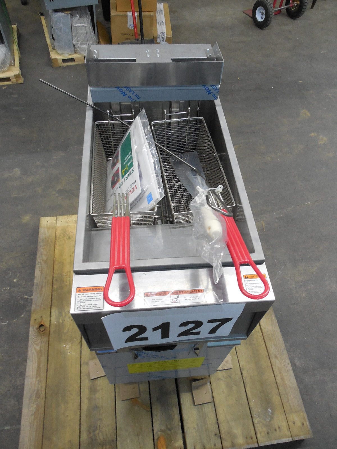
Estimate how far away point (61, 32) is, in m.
2.679
